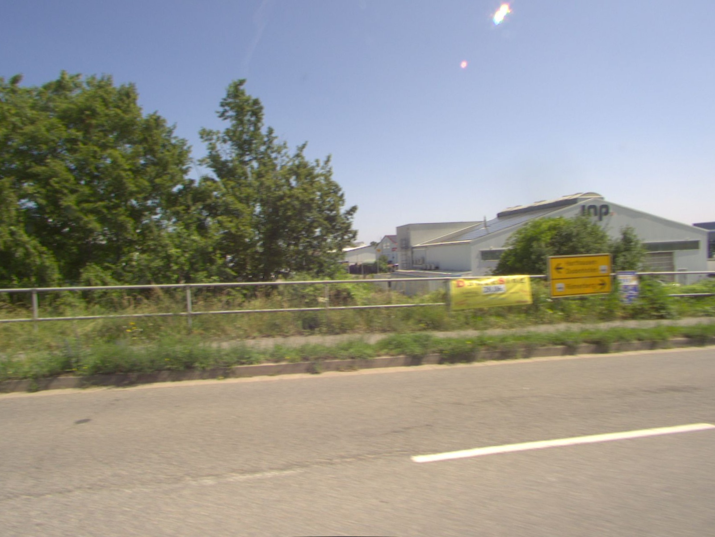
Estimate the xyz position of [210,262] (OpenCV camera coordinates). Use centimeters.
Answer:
(-446, -18, 1312)

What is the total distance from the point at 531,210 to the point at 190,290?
5610cm

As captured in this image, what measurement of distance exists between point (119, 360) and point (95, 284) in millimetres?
5829

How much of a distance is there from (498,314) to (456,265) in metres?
39.9

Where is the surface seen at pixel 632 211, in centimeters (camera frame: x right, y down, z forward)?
(3102, -611, 5088)

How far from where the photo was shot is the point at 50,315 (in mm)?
9548

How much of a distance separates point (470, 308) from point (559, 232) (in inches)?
710

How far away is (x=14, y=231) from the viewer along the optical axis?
32.6 feet

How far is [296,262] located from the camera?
13245 mm

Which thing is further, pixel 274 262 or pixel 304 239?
pixel 304 239

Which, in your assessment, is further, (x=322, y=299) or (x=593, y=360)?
(x=322, y=299)

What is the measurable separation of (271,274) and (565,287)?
791 cm

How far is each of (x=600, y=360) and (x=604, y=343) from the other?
0.73 metres

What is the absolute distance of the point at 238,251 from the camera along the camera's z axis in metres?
11.8

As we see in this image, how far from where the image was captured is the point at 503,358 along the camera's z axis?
7.59 meters

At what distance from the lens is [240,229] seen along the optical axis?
447 inches

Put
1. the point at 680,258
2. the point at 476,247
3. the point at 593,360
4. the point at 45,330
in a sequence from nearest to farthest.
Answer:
1. the point at 593,360
2. the point at 45,330
3. the point at 476,247
4. the point at 680,258

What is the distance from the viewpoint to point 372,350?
7.34 meters

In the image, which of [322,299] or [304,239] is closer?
[322,299]

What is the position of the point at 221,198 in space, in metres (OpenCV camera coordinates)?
(-3.76, -1.83, 11.99)

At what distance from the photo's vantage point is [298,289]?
11085mm

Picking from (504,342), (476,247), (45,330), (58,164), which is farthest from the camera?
(476,247)

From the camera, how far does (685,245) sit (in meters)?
52.6
